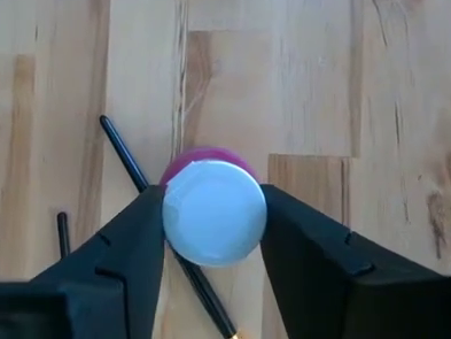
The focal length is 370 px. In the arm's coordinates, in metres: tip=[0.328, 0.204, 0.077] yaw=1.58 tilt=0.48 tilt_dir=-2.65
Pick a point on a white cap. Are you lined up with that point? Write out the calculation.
White cap: pixel (215, 208)
Going straight down, the gripper lands at: (215, 197)
Gap right in the image ≈ 0.002 m
Gap up in the image ≈ -0.001 m
Image right, in the arm's axes = (cos(yaw), sin(yaw)) = (cos(1.58), sin(1.58)) = (-0.009, 1.000)
Image up, in the arm's axes = (-sin(yaw), cos(yaw)) = (-1.000, -0.009)
Move = gap right · image right + gap up · image up = 0.002 · (-0.009, 1.000) + (-0.001) · (-1.000, -0.009) = (0.001, 0.002) m
Goal = tip + move = (0.328, 0.204) + (0.001, 0.002) = (0.329, 0.206) m
Distance to move = √(0.001² + 0.002²) = 0.002 m
Lined up (within 0.02 m)? 0.002 < 0.02, so yes
